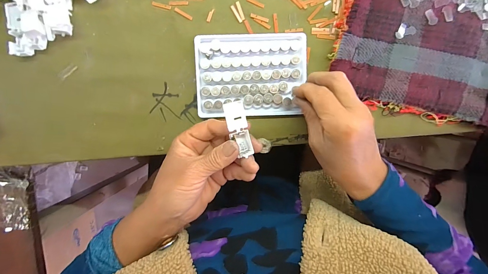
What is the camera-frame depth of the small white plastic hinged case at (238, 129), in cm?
23.7
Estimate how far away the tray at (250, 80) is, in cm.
28.3
